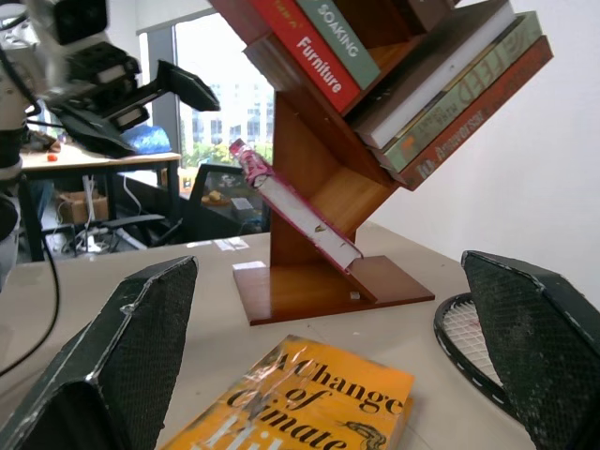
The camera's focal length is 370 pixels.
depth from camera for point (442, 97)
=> Approximately 44 cm.
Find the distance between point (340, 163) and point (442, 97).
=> Approximately 23 cm.
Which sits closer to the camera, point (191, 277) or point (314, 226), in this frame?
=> Point (191, 277).
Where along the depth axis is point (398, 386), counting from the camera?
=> Approximately 35 cm.
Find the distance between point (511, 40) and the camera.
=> Approximately 43 cm.
